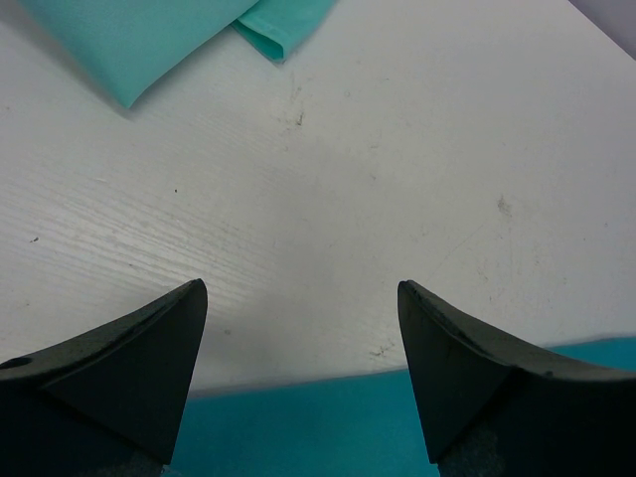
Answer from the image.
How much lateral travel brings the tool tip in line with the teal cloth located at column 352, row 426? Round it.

1 in to the right

